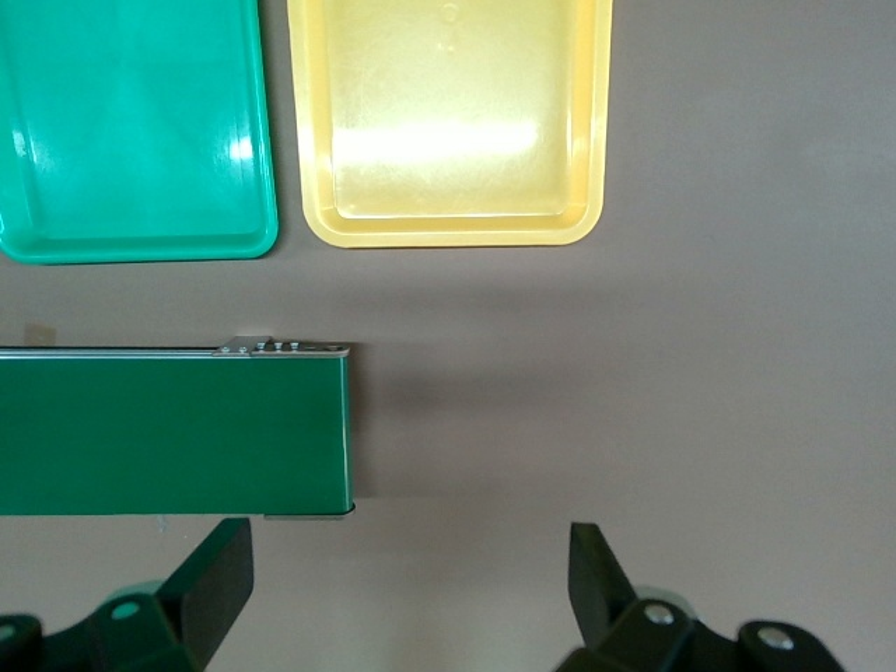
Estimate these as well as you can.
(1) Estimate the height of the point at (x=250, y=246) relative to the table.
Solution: ~21 mm.
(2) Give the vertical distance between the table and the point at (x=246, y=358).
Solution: ~67 mm.
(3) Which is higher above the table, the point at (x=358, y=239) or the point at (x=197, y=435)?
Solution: The point at (x=197, y=435).
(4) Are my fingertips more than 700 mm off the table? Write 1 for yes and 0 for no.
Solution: 0.
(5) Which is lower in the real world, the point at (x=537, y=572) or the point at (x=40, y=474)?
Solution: The point at (x=537, y=572).
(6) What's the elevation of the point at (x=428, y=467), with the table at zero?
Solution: ~0 mm.
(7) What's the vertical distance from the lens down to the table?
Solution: ~514 mm.
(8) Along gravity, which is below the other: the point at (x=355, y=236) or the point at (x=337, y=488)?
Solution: The point at (x=355, y=236).
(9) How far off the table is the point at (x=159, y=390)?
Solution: ~68 mm.
